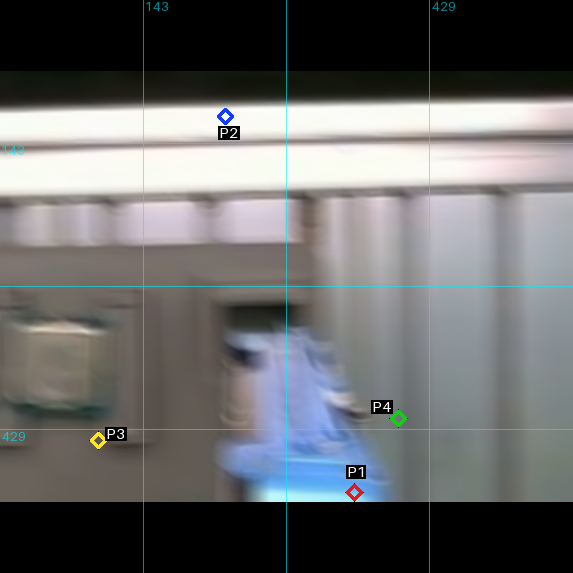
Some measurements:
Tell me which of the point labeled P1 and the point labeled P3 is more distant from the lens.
point labeled P3
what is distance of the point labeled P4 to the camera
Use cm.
37.2
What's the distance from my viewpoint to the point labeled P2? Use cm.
35.0
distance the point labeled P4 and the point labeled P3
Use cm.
12.2
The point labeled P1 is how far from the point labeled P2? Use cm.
23.5
